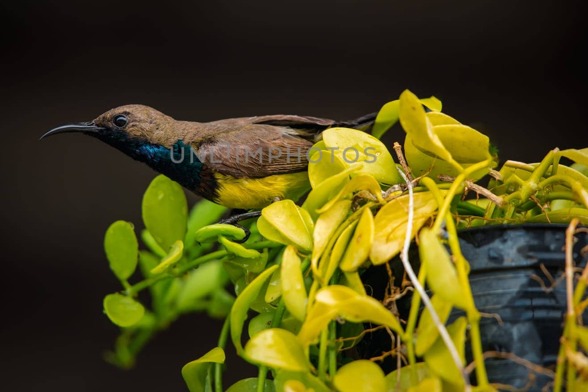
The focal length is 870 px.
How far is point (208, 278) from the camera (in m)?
0.287
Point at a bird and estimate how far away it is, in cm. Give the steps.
Position in the image: (218, 151)
Endpoints: (46, 133), (364, 127)
Size in the image = √((364 - 46)² + (133 - 127)²) = 318 px
Physical size ≈ 10.3 cm
Distance from the camera = focal length × physical size / size in the image = 870 × 10.3 / 318 = 28.2 cm
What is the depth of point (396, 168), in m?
0.209
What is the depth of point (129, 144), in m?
0.285
